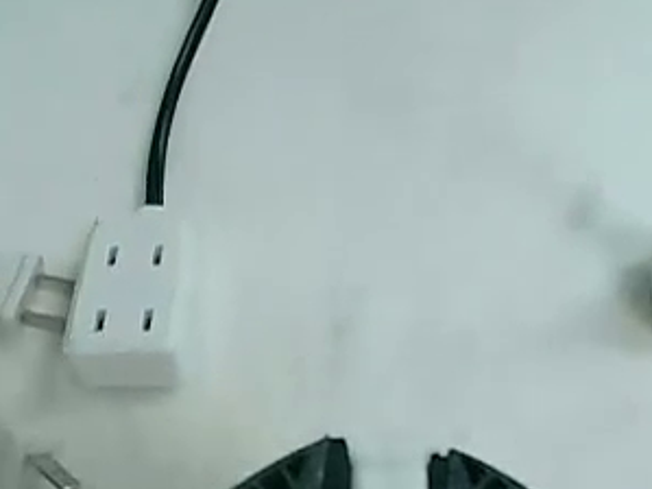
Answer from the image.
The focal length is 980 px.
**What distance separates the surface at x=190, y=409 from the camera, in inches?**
Roughly 10.1 in.

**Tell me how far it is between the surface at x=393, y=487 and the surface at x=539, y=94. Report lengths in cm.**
Roughly 22.1 cm.

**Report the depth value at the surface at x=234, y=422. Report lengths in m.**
0.253 m.

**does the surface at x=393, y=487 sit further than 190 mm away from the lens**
no

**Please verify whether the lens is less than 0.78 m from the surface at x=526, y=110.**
yes

